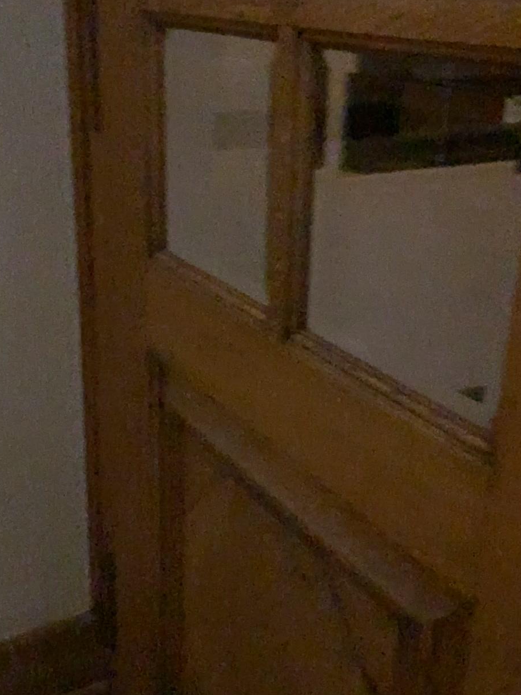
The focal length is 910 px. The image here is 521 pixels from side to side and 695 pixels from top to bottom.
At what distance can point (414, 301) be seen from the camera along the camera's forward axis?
9.07 feet

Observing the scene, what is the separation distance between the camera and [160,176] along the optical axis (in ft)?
4.64

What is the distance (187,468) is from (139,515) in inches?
9.8

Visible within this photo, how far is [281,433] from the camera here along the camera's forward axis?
110cm

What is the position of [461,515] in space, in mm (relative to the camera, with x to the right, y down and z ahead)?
(184, 154, 831)

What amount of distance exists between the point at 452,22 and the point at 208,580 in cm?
92

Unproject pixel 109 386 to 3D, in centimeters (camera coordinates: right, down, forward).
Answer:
(-27, 7, 160)

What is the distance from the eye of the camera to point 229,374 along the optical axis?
3.89 ft

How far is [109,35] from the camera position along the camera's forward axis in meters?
1.33

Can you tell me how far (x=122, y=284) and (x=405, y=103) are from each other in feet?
4.53

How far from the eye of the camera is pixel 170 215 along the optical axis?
1.72 metres

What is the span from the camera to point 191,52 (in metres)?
1.61

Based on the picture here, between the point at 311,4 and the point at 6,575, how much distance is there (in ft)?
4.20

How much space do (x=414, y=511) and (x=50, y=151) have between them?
3.10ft

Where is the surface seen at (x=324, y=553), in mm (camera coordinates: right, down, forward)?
(75, 242, 1064)

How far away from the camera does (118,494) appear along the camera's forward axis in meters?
1.64

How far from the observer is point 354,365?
0.99 m
